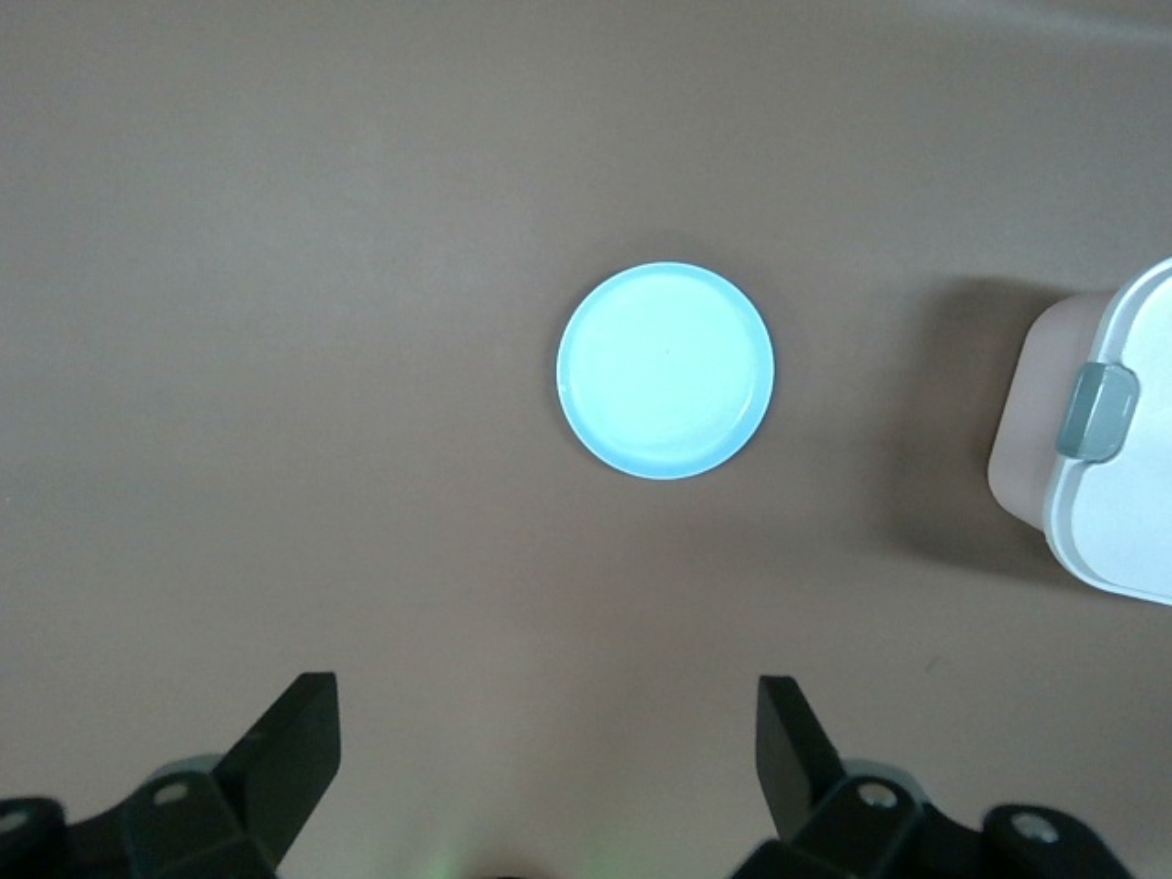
Q: how wide would u say the blue plate is
(A) 18.5 cm
(B) 11.3 cm
A: (A)
